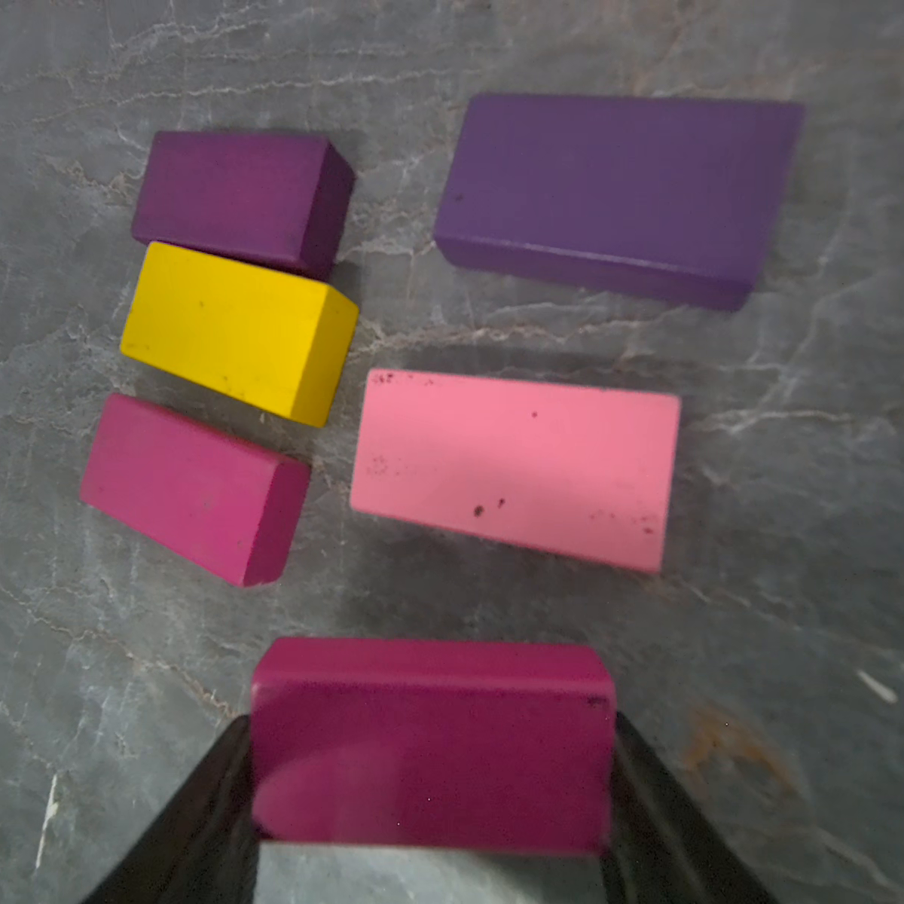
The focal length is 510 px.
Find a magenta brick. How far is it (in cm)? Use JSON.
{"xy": [192, 484], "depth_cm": 12.3}
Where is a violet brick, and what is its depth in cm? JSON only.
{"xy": [620, 188], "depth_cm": 9.2}
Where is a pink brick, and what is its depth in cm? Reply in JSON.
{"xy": [515, 466], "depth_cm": 9.5}
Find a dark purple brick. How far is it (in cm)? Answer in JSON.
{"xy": [242, 200], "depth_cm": 12.6}
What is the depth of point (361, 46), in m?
0.135
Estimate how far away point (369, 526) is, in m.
0.121
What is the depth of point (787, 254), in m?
0.094
